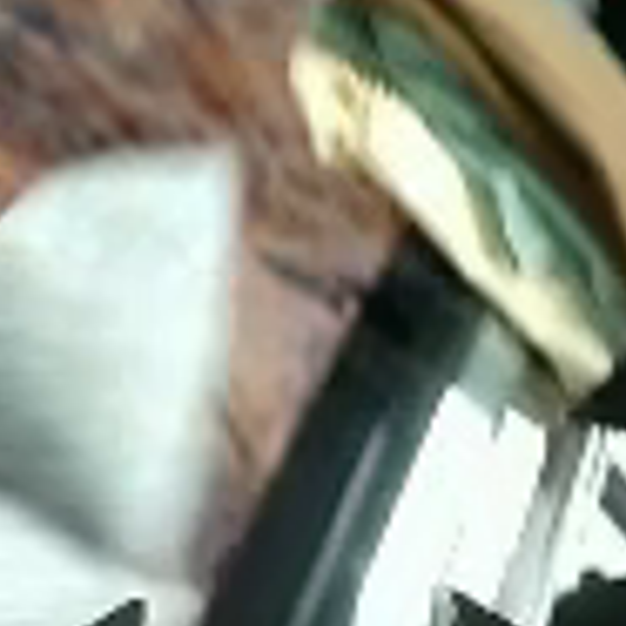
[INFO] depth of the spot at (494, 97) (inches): 33.9
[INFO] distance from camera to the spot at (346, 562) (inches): 29.8
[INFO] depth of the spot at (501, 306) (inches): 36.1
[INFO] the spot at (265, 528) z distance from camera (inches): 28.4
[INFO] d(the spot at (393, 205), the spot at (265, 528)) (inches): 9.4
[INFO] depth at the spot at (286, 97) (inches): 33.4
